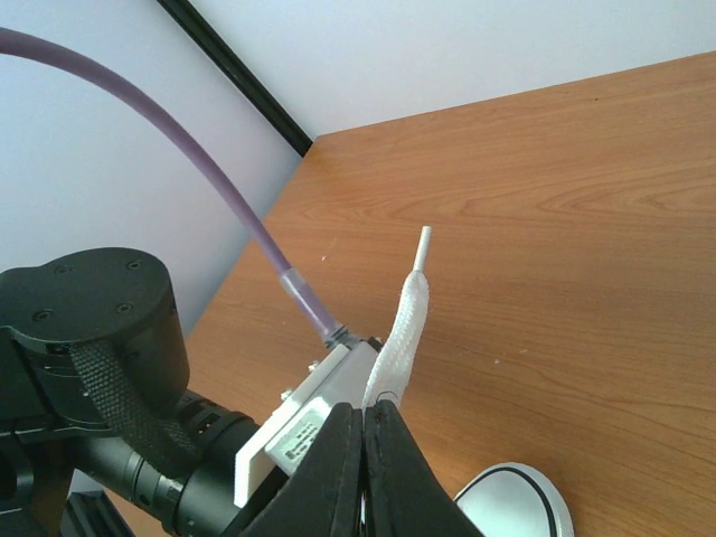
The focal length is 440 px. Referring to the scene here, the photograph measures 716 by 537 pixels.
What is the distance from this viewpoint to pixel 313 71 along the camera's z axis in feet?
2.416

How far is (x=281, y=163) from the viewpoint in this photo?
89.6cm

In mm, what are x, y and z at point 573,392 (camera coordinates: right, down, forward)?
(167, 97, 338)

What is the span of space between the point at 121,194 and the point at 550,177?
626mm

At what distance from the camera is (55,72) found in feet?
2.033

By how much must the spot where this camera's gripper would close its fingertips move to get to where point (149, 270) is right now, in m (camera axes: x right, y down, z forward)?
(-0.088, -0.033, 0.086)

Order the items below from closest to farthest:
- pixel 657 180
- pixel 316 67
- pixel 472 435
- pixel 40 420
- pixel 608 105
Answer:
1. pixel 40 420
2. pixel 472 435
3. pixel 657 180
4. pixel 608 105
5. pixel 316 67

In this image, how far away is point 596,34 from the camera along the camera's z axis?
48.3 centimetres

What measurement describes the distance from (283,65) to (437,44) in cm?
29.6

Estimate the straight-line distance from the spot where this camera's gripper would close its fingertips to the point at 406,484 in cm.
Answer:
3.8

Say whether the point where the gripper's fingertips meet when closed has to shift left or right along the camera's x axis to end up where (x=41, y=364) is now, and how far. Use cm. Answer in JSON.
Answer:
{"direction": "left", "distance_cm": 11.7}

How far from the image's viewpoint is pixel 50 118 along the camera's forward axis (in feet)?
2.032

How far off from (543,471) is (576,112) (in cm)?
39.7

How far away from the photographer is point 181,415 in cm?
20.3

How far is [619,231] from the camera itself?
0.391 meters

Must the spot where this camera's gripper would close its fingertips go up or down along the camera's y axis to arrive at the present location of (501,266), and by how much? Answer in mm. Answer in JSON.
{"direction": "up", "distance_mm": 35}

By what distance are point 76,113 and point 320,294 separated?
1.490 ft

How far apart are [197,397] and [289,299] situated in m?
0.402

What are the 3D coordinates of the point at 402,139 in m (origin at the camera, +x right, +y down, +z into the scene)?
(0.069, -0.203, 0.694)

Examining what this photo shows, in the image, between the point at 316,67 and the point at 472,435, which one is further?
the point at 316,67

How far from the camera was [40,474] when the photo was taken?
0.618ft

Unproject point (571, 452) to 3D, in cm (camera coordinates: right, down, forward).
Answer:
(15.4, 13.4, 31.5)

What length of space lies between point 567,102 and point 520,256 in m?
0.225

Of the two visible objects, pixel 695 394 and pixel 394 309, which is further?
pixel 394 309

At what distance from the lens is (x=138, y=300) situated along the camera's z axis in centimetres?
16.7

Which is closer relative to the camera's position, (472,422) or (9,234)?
(472,422)

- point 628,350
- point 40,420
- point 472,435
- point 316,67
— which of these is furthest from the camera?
point 316,67
